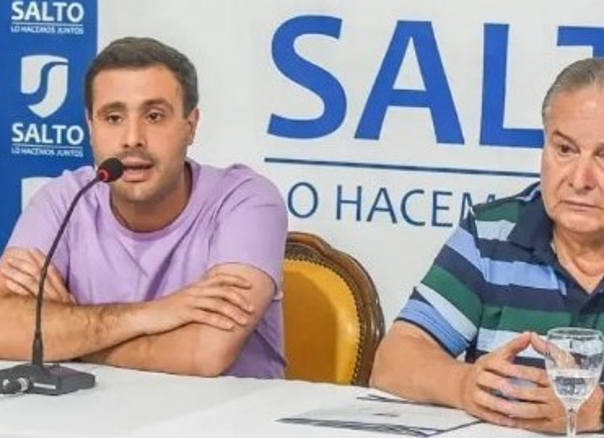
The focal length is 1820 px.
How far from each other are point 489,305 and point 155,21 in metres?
1.62

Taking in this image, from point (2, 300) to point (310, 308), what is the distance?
0.62m

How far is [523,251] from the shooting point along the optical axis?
2.83m

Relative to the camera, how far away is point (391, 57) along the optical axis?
4.08m

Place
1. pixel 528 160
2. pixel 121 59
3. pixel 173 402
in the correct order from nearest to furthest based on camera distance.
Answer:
pixel 173 402 → pixel 121 59 → pixel 528 160

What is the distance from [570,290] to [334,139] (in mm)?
1412

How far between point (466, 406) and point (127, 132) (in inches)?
35.8

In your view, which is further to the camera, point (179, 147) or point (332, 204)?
point (332, 204)

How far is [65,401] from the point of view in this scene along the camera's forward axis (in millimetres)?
2558

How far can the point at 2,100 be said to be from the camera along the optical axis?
4377mm

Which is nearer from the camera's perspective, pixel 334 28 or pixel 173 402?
pixel 173 402

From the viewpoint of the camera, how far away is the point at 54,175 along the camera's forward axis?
14.3 feet

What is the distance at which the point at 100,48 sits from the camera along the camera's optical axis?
4291 millimetres

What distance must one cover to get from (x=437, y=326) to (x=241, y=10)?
1.52m

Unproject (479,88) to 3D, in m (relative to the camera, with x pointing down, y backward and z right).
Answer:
(-0.28, -4.01, 0.39)

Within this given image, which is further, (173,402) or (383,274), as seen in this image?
(383,274)

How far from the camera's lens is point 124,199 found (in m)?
3.20

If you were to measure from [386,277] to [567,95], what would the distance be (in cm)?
148

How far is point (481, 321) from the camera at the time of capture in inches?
113

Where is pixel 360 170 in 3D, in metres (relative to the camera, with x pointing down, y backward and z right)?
(-0.11, -4.12, 0.13)

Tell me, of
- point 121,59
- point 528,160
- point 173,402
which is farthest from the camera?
point 528,160

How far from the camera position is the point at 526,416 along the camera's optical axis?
243cm

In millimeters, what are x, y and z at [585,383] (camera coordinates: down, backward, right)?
(201, -2266, 346)
